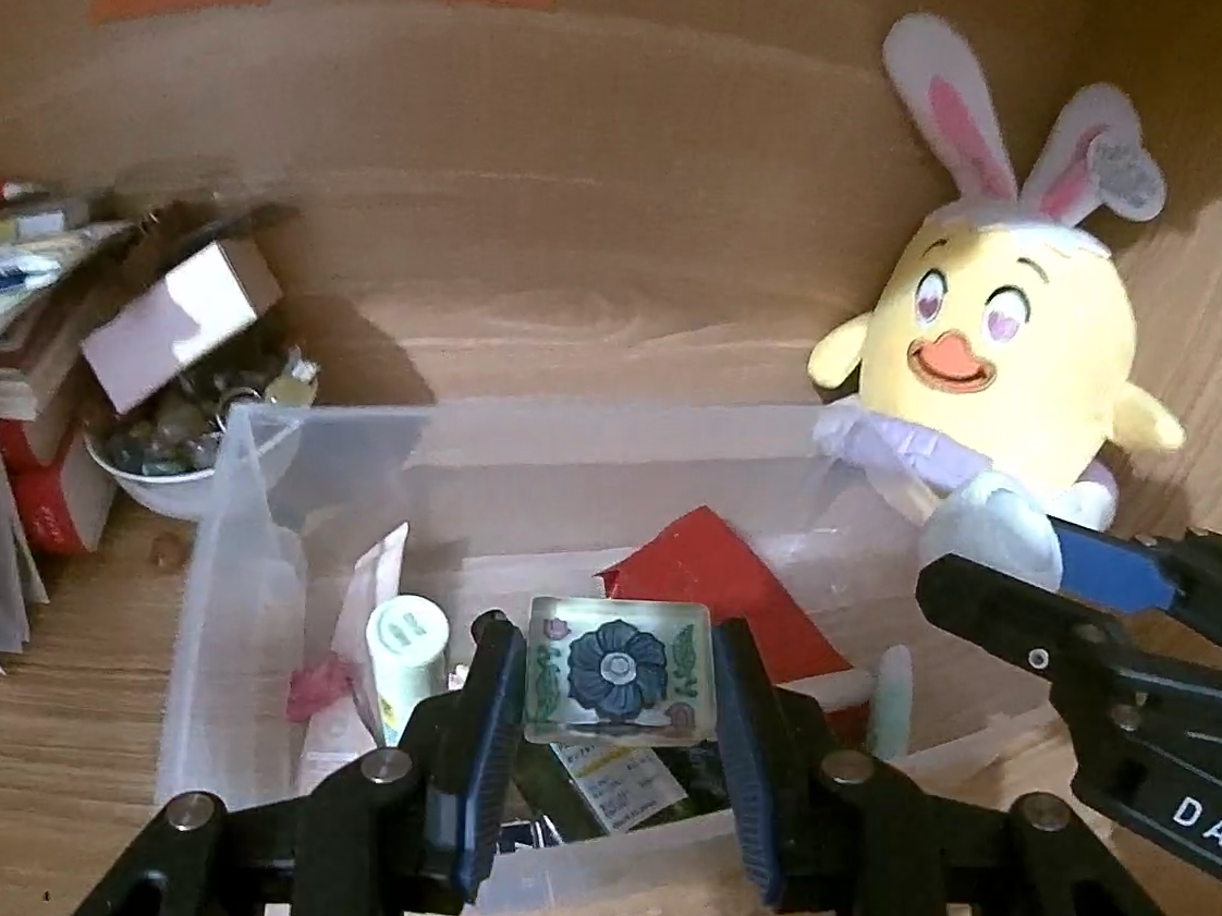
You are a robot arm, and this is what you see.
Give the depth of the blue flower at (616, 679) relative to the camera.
11.5 centimetres from the camera.
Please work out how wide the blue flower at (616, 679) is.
1.8 centimetres, roughly.
